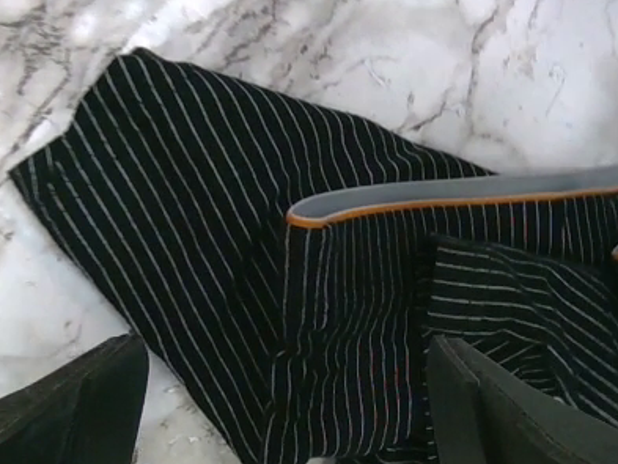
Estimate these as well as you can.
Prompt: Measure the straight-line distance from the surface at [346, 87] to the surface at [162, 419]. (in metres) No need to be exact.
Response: 0.13 metres.

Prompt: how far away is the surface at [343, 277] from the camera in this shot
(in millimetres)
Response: 184 millimetres.

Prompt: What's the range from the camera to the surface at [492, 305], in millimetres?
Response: 191 millimetres.

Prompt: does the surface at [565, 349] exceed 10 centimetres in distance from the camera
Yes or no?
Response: Yes.

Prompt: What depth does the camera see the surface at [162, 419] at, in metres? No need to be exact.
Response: 0.20 metres.

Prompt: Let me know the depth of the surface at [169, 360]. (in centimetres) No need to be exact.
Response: 19 centimetres.

